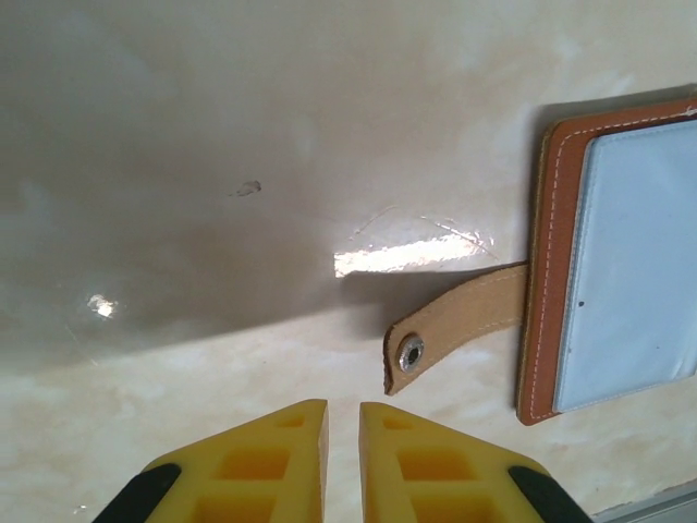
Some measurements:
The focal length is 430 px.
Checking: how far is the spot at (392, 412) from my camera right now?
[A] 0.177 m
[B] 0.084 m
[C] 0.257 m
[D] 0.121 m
B
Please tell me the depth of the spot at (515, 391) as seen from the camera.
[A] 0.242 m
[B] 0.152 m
B
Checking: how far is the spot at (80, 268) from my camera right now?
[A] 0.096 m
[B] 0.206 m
A
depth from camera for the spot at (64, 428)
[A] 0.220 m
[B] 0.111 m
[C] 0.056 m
B
